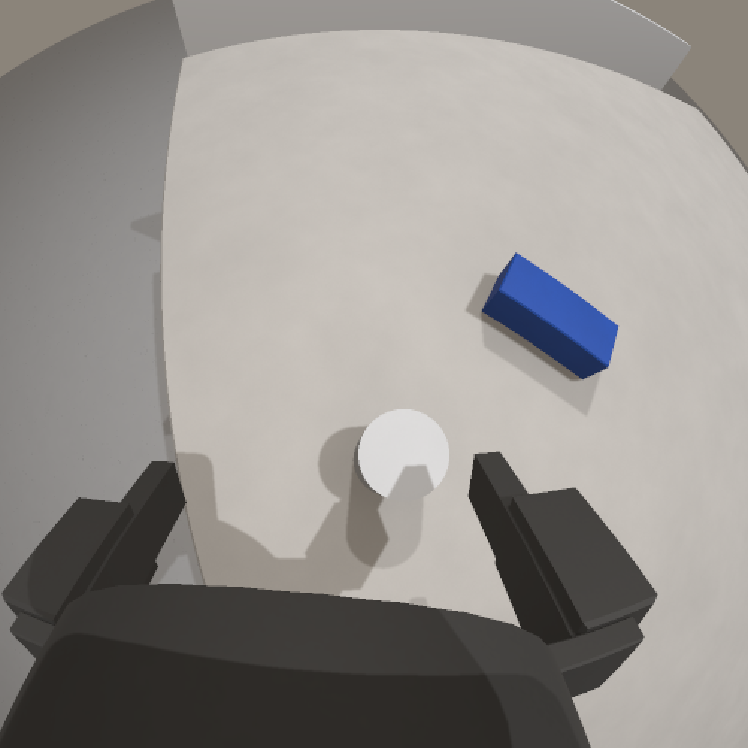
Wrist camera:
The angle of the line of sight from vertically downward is 17 deg.
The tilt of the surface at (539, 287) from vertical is 90 deg.
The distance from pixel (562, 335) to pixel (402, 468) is 11.4 centimetres.
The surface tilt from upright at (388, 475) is 90 deg.
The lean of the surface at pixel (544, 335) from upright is 0 deg.
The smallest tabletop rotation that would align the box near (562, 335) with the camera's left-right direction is 30 deg.
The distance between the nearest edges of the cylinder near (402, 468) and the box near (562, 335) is 8.1 centimetres.
